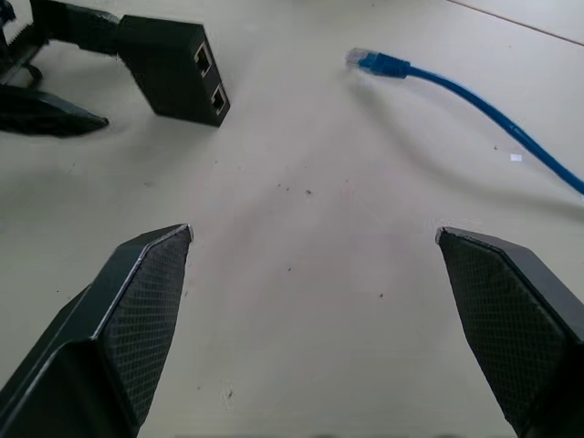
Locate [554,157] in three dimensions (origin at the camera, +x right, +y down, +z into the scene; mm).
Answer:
(128, -29, 170)

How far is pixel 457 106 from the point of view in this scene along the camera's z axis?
193 mm

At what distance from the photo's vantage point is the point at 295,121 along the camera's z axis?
0.21 meters

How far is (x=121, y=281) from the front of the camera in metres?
0.07

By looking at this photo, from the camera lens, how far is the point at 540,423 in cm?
6.3

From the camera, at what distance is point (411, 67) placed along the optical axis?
202 millimetres

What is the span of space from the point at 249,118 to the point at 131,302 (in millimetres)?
166

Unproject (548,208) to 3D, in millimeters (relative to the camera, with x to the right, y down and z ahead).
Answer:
(117, -5, 159)

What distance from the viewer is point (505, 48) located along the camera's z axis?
0.21 metres

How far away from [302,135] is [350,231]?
0.216 feet

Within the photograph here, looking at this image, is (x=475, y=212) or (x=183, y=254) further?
(x=475, y=212)

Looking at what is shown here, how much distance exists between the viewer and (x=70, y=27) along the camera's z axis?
209 mm

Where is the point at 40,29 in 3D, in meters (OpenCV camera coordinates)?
(-0.146, -0.112, 0.210)

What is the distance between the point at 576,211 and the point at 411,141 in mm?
79

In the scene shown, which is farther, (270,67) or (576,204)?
(270,67)

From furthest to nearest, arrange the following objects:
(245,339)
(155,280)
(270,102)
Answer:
(270,102) > (245,339) > (155,280)

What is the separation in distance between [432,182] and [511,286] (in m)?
0.11

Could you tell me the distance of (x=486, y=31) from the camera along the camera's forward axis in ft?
0.73

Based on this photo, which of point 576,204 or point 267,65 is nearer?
point 576,204

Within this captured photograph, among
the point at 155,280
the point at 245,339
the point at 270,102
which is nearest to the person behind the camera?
the point at 155,280

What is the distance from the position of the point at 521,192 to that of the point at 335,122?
0.10 m

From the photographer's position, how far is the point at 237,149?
20.3cm

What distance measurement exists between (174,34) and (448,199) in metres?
0.15
